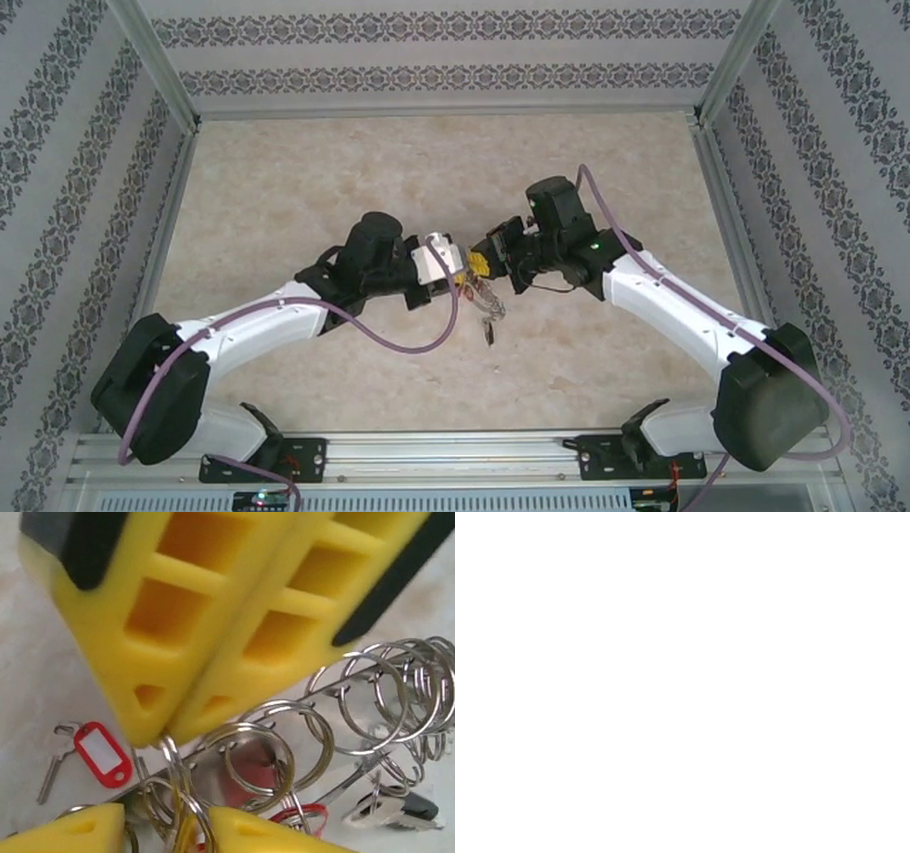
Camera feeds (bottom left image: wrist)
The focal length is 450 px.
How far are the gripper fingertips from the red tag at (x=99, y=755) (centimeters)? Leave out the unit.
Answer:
18.7
